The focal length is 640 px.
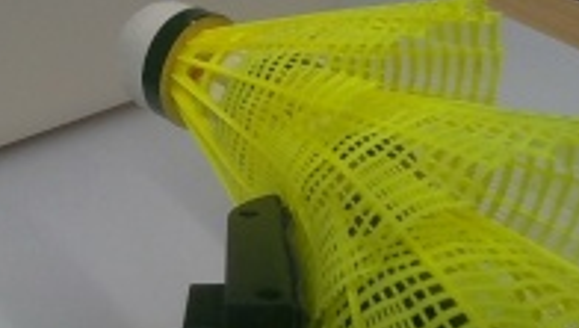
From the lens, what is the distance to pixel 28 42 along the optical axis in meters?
0.233

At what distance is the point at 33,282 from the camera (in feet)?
0.677

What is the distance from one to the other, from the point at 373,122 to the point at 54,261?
15.1 cm

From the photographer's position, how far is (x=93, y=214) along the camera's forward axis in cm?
23.2

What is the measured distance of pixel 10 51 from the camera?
231 millimetres

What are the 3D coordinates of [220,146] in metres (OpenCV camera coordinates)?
(-0.014, -0.004, 0.133)

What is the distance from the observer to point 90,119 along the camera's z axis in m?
0.277

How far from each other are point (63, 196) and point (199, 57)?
0.122m

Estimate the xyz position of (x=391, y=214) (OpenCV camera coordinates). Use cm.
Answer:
(1.3, 0.7, 8.6)

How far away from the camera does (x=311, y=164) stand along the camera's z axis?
9.9cm

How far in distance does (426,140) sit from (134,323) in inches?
5.16

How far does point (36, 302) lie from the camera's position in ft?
0.656

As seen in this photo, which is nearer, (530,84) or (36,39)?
(36,39)

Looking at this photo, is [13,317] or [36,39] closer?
[13,317]

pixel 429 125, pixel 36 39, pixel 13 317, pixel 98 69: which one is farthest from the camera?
pixel 98 69

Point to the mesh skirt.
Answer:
(432, 223)

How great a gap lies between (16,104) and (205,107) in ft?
0.463

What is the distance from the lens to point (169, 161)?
10.19 inches
